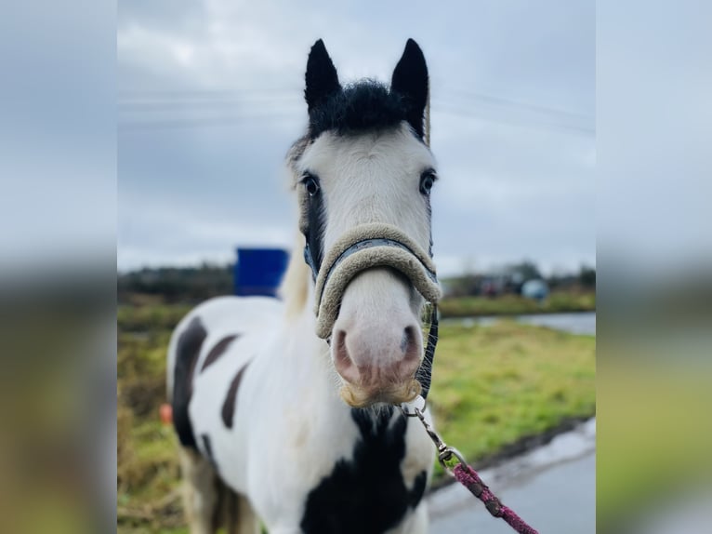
Question: Determine whether the halter at x=369, y=257 is narrower than 30cm.
Answer: yes

Question: What's the camera's distance to the halter at x=369, y=257? Tell me briefly.
Answer: 91.3cm or so.

